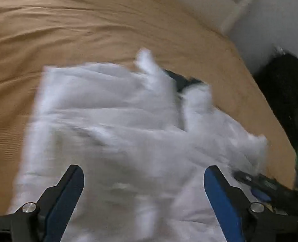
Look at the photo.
What's the distance from my viewpoint to pixel <248, 11>?
Options: 65.9in | 127.6in
65.9in
Depth of pixel <285, 7> from the viewer?
Options: 40.7in | 63.3in
63.3in
Of pixel <199, 94> and pixel <246, 55>, is the latter farther from the camera?
Options: No | Yes
Yes
Are the camera and pixel <60, 98> separated by more than 7.3in?
Options: Yes | No
Yes
Given pixel <3, 113> and pixel <9, 70>, return the one closer to the camera.
Options: pixel <3, 113> | pixel <9, 70>
pixel <3, 113>
